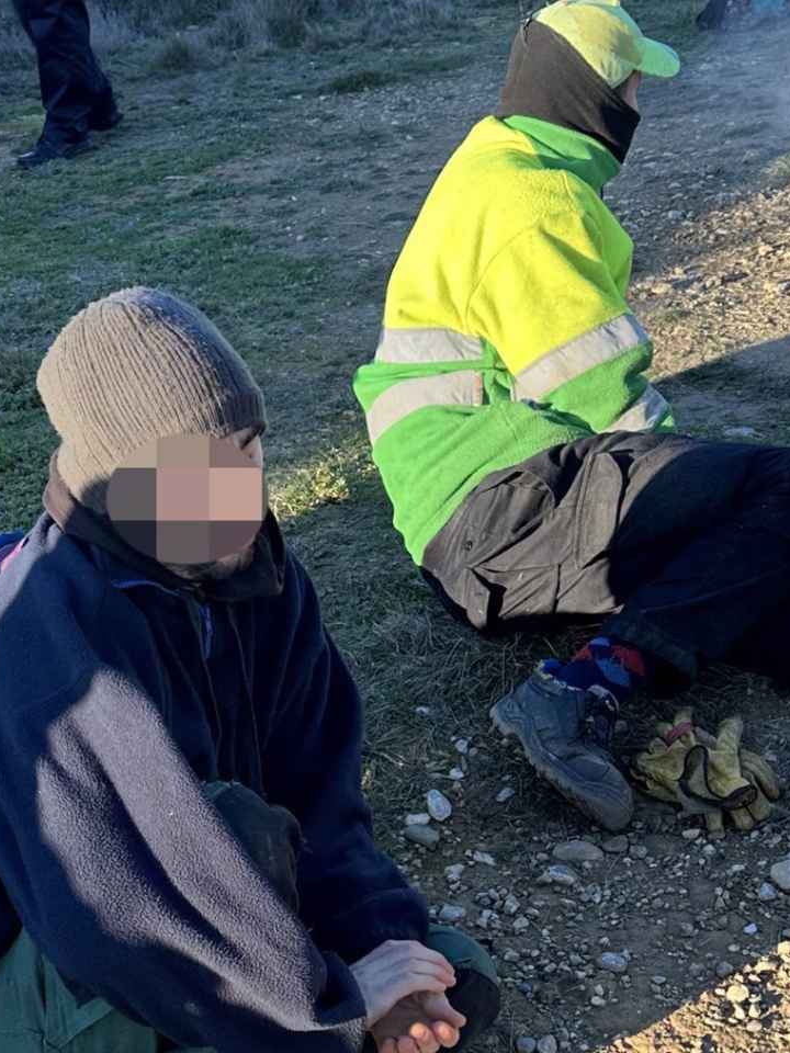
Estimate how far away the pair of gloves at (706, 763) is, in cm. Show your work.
Edge pixels: (655, 732), (775, 808)
Actual span ≈ 25.6 cm
Span in the image = √((775 - 655)² + (808 - 732)²) = 142 px
Focal length ≈ 1550 px
Distance from the camera = focal length · actual span / span in the image = 1550 · 25.6 / 142 = 279.4 cm
